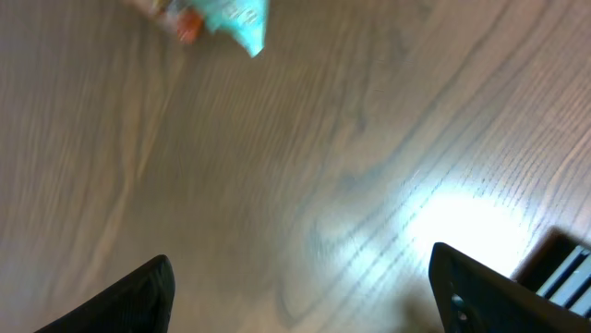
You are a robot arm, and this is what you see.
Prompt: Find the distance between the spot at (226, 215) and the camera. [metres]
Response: about 0.310 metres

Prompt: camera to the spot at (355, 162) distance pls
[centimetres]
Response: about 28.3 centimetres

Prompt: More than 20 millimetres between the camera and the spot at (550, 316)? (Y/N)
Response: Y

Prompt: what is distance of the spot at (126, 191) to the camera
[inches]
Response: about 12.5 inches

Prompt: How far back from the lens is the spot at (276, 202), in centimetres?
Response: about 30.0 centimetres

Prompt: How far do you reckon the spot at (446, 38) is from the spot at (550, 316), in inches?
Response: about 10.0 inches

